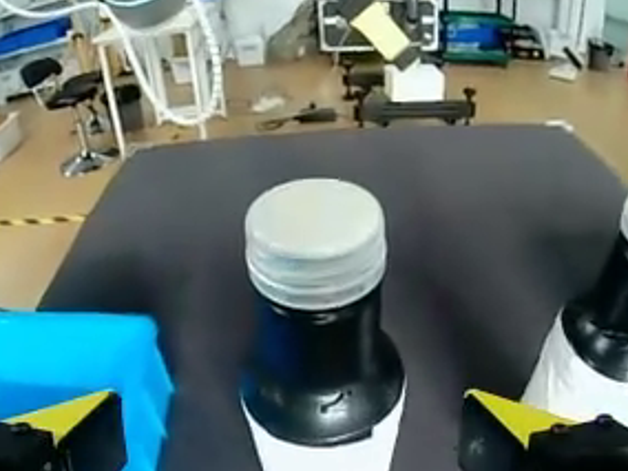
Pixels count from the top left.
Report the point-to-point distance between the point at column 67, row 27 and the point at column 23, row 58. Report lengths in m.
0.51m
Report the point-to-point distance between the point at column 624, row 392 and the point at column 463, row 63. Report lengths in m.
3.85m
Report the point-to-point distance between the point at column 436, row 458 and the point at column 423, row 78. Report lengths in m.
2.38m
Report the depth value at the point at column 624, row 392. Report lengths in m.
0.15m
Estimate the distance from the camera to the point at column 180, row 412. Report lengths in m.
0.30m
